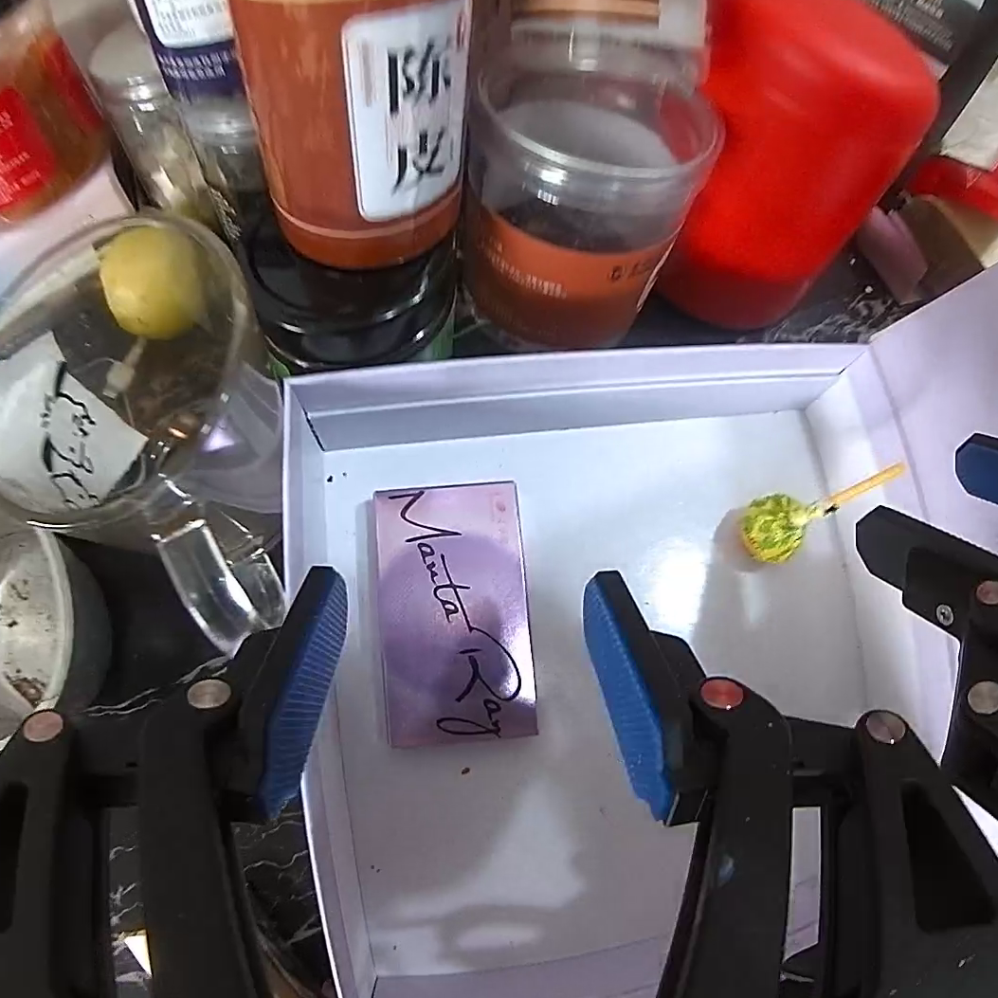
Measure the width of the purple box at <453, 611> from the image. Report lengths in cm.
5
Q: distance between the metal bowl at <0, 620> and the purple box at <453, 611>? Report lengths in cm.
20
